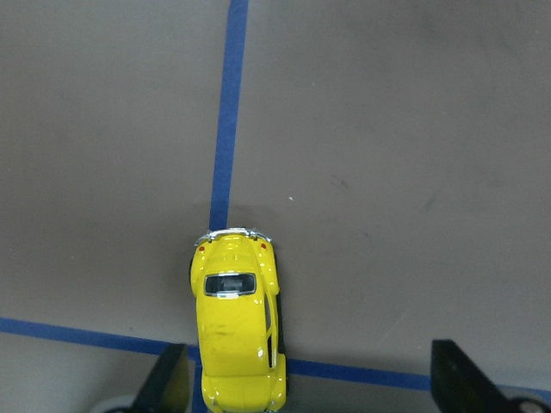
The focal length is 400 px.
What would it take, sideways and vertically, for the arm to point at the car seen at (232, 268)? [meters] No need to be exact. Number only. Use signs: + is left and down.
0.03, -0.02
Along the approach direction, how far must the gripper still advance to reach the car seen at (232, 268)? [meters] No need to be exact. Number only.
0.05
